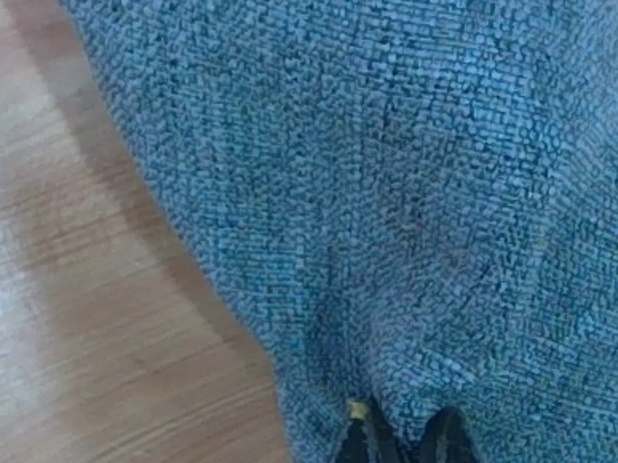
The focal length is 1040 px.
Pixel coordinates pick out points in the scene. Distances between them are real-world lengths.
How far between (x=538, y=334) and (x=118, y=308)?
0.209ft

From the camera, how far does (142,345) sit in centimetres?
16.3

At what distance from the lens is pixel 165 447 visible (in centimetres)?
16.6

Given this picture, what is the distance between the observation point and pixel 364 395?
0.131m

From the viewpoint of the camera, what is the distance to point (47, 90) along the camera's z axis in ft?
0.506

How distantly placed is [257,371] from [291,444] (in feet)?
0.043

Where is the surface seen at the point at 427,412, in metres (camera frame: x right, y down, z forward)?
(0.015, 0.023, 0.130)

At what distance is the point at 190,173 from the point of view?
5.07 inches

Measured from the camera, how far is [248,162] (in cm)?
12.5

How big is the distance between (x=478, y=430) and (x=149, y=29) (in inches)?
2.65

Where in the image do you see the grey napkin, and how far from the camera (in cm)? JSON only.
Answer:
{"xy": [366, 35], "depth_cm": 11.5}

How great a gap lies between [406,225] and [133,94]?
0.036 metres

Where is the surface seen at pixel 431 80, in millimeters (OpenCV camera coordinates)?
(14, -17, 116)

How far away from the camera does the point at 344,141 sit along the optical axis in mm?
120

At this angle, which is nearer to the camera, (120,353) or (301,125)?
(301,125)

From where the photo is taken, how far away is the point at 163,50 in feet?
0.401

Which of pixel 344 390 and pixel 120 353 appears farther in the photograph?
pixel 120 353
